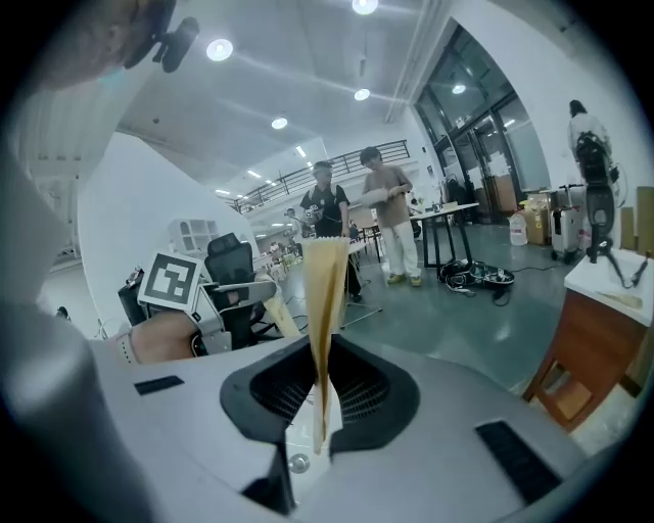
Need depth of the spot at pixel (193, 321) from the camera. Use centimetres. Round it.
14 cm
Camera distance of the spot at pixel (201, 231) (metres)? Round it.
2.51 m
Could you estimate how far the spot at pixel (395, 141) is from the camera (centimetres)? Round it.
493 cm
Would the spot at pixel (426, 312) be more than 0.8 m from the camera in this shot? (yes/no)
yes
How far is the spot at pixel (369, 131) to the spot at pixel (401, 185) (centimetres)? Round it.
566 cm
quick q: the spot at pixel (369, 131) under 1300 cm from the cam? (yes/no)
yes
